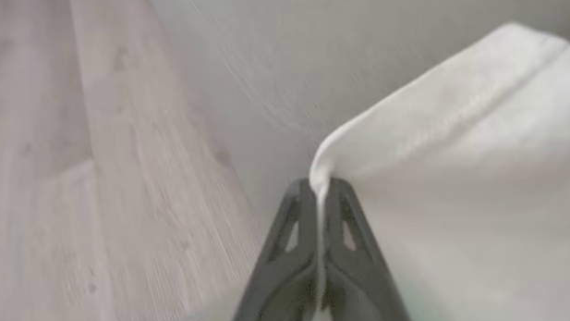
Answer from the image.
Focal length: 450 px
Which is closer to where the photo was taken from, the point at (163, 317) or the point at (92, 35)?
the point at (163, 317)
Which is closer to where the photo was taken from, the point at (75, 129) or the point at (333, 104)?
the point at (333, 104)
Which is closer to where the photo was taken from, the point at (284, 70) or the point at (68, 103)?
the point at (284, 70)
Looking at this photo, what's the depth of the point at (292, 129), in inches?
15.4 inches
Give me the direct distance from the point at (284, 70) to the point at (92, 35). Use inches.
47.0 inches
